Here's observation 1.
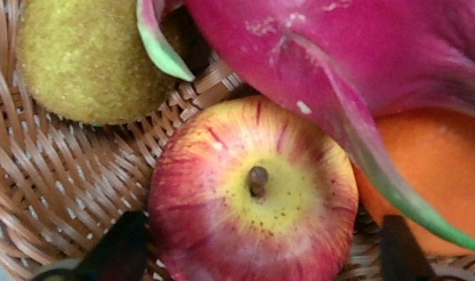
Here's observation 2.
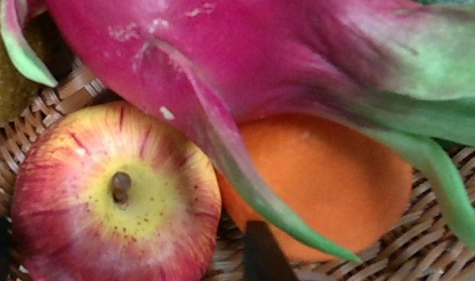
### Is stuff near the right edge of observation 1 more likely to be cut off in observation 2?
No

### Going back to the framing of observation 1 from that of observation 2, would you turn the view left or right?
Left

